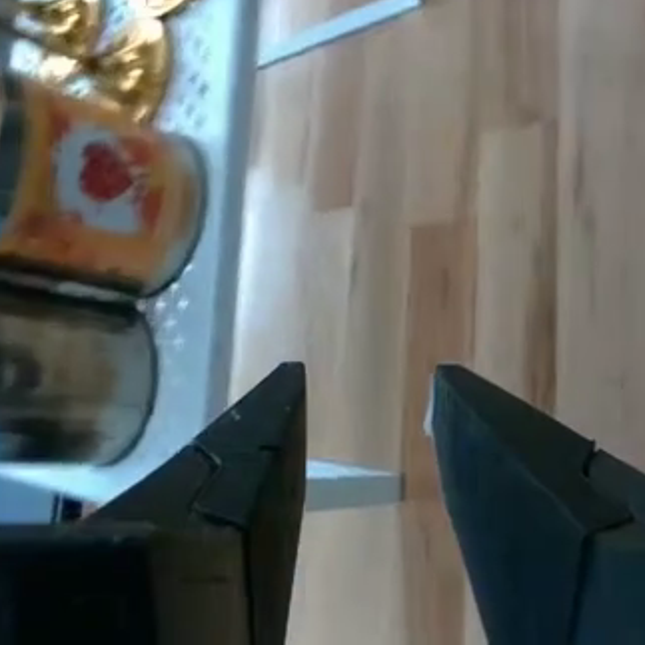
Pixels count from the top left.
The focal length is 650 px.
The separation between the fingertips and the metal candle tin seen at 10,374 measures 171 mm.
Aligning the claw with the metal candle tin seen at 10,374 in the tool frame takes 118 mm to the left and 52 mm down.
